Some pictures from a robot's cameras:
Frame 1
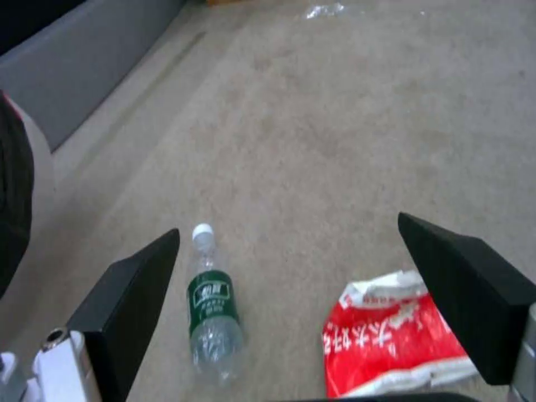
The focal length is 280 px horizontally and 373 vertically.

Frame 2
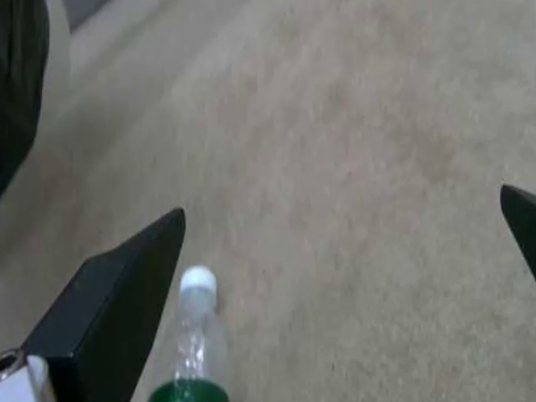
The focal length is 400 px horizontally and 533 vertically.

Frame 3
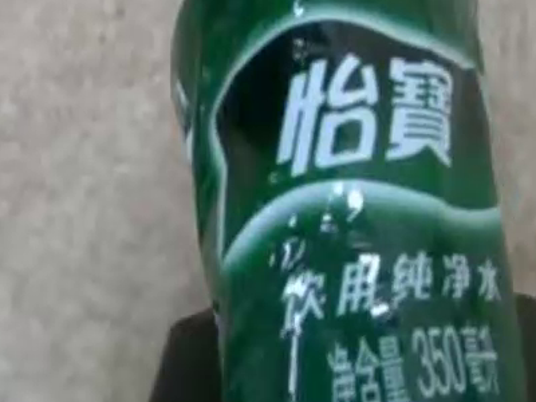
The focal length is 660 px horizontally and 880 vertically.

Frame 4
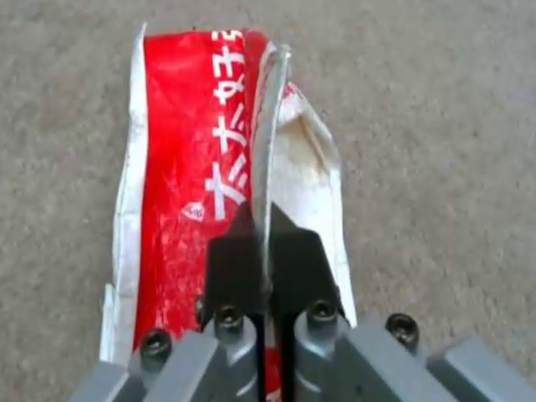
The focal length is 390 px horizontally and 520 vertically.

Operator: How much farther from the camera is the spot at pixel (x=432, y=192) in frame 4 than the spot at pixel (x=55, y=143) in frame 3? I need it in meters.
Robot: 0.056 m.
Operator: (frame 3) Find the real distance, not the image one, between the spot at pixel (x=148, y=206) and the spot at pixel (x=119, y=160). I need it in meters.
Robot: Roughly 0.011 m.
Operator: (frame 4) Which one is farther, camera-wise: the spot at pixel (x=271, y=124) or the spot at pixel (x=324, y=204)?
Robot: The spot at pixel (x=324, y=204).
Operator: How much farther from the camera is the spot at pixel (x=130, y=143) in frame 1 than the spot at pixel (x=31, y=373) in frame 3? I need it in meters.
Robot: 0.523 m.
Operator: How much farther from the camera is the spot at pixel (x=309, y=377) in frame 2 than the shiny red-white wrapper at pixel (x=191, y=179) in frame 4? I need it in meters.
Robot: 0.167 m.
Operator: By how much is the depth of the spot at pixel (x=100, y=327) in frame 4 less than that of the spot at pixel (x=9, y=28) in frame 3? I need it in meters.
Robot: 0.026 m.
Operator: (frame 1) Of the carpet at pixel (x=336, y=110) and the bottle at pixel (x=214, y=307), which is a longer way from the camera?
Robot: The carpet.
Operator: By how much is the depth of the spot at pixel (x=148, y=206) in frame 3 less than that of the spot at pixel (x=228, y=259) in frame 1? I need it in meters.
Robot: 0.272 m.
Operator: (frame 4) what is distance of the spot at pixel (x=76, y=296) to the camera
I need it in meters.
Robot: Roughly 0.135 m.
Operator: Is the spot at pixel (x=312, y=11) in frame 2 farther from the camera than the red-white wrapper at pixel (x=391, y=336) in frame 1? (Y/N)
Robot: Y.
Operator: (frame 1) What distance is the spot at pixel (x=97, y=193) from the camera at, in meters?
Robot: Roughly 0.575 m.
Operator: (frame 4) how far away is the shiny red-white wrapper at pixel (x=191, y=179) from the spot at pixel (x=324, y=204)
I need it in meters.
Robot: Roughly 0.056 m.
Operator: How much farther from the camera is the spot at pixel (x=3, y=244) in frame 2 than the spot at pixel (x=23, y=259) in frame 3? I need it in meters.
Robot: 0.355 m.
